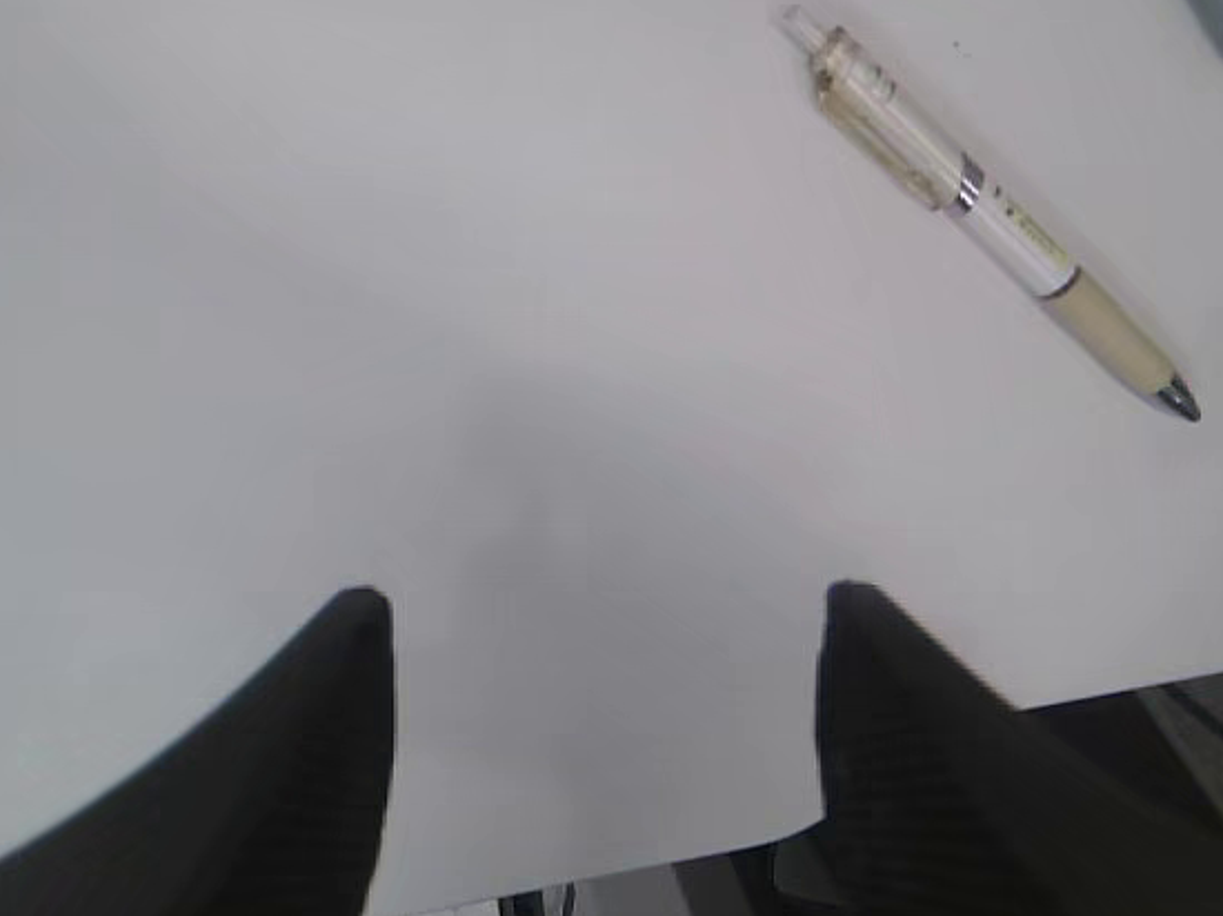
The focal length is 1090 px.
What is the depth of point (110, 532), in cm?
25.9
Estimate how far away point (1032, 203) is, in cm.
27.9
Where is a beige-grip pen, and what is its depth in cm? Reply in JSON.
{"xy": [861, 96], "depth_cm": 25.8}
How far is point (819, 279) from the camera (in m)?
0.27
